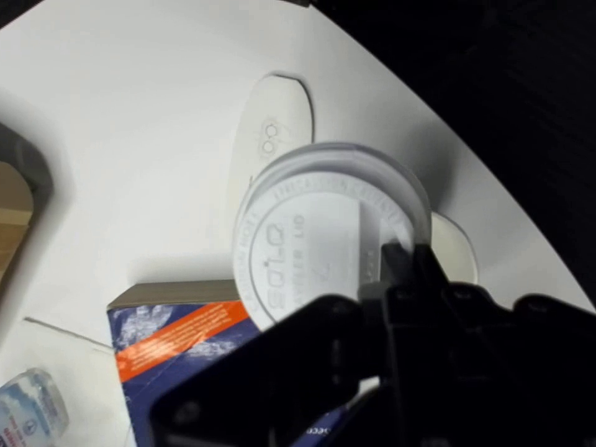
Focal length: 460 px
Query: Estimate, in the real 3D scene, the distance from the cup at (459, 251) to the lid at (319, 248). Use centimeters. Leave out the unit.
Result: 9.6
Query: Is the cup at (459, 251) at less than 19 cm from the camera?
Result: No
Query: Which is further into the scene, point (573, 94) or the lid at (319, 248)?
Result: point (573, 94)
